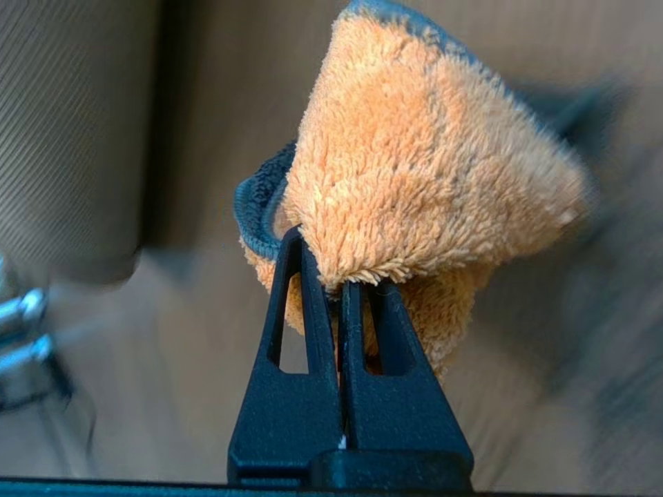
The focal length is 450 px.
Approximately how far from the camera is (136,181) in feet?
0.920

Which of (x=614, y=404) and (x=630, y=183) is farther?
(x=614, y=404)

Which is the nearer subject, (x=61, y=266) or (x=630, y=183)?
(x=630, y=183)

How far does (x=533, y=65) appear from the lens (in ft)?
0.502

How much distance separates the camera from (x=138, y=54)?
8.44 inches

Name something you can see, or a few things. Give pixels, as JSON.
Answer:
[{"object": "fluffy orange cloth", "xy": [421, 180]}]

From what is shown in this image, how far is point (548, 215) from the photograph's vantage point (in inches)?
4.72

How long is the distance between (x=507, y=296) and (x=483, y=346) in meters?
0.031

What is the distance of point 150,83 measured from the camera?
239 mm

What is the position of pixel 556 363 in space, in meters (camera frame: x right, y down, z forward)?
(0.089, 0.046, 0.187)

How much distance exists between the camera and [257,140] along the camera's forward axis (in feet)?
0.815

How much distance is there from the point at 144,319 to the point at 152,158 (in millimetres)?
233

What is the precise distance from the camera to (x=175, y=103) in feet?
0.907

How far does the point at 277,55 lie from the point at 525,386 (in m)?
0.189

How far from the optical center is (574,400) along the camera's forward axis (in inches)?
7.43

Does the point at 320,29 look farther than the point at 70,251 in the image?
No

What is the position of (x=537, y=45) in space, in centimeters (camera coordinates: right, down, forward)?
(6.6, -6.6, 15.0)

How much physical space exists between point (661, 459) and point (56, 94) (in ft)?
0.970
